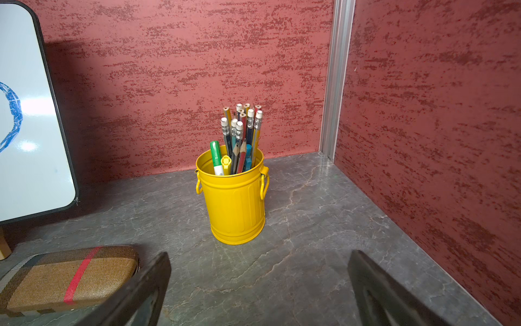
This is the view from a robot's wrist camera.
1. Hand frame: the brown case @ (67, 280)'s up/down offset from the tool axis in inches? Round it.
down 5 in
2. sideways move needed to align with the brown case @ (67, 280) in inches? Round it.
left 9 in
